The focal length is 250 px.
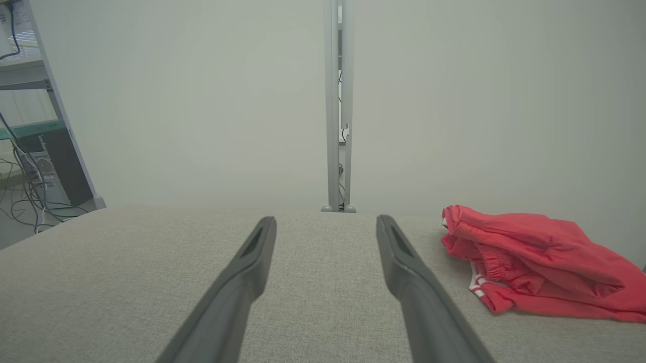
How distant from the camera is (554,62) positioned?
22.44 inches

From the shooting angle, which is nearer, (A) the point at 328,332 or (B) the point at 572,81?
(A) the point at 328,332

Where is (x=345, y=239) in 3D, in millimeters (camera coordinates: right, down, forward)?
(37, 61, 394)

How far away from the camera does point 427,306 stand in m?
0.07

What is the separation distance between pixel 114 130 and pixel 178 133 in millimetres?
251

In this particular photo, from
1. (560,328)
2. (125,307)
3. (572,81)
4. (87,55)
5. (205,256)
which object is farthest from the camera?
(87,55)

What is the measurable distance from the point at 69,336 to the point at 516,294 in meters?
0.48

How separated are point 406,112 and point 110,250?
0.72m

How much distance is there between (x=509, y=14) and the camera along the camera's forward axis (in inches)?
21.87

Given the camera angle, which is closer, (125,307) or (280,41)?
(125,307)

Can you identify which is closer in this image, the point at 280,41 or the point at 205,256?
the point at 205,256

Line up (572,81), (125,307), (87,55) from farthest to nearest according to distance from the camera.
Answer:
(87,55) > (572,81) > (125,307)

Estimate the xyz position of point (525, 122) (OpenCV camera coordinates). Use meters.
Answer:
(0.523, -0.203, 0.626)

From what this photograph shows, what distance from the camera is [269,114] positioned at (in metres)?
0.75

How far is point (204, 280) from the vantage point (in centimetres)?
31.8

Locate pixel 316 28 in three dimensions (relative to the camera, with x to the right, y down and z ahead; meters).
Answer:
(-0.017, -0.457, 0.651)

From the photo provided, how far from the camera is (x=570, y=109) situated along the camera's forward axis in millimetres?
594

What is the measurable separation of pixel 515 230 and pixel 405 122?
0.50 m

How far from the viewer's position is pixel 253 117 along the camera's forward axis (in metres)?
0.76

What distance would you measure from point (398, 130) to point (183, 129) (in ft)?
2.23

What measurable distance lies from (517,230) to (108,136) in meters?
1.16

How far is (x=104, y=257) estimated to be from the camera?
387 mm

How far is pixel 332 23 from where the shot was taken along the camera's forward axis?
2.100 feet
